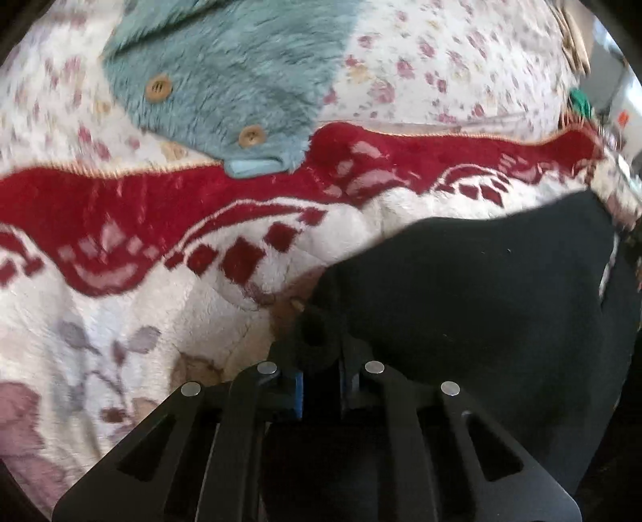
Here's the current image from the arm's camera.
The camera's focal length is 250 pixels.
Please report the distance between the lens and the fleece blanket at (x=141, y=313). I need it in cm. 14.0cm
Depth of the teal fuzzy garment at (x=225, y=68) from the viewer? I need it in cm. 16.5cm
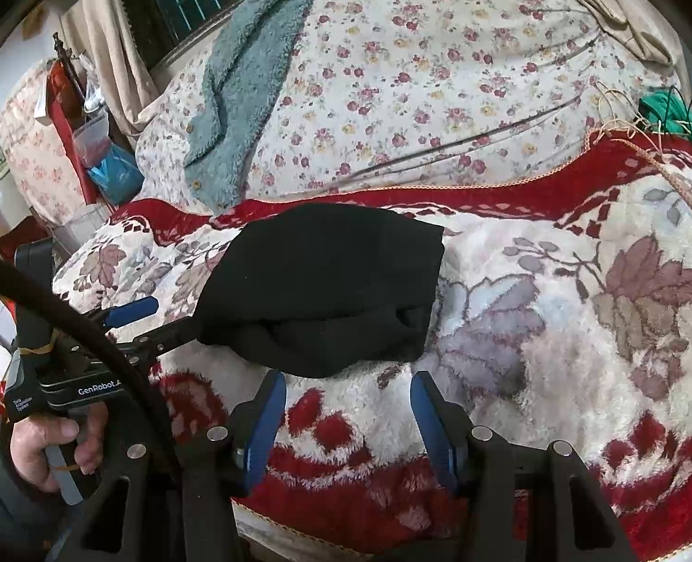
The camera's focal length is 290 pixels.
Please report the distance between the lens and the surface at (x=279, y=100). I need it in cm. 53.8cm
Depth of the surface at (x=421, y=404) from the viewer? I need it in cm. 9.8cm
